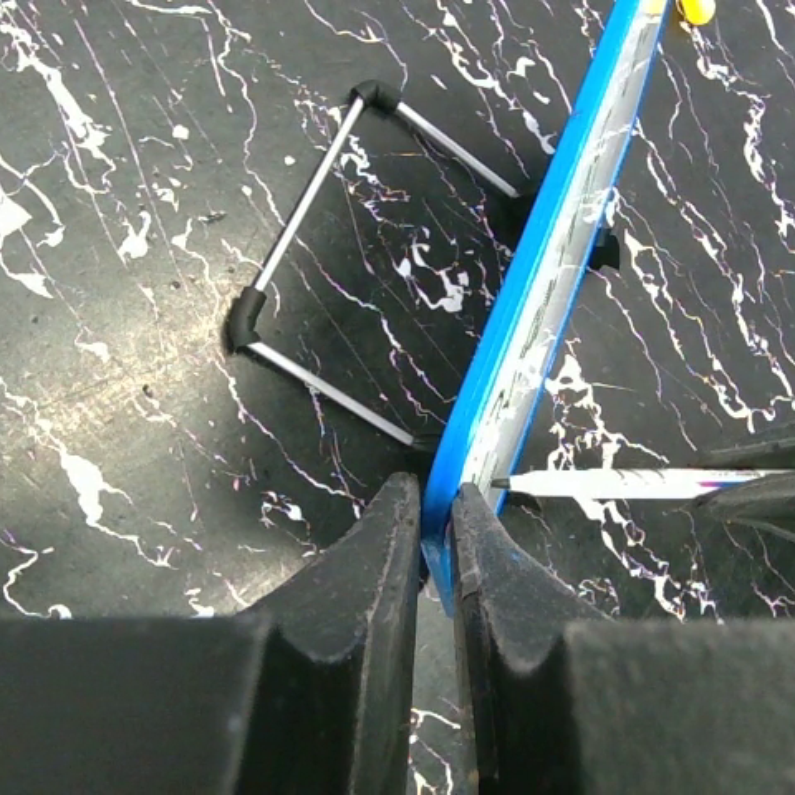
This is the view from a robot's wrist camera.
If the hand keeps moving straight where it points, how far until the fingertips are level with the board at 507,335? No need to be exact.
Approx. 0.02m.
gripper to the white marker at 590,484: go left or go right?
Right.
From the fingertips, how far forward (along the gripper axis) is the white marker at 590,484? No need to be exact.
Approx. 0.05m.
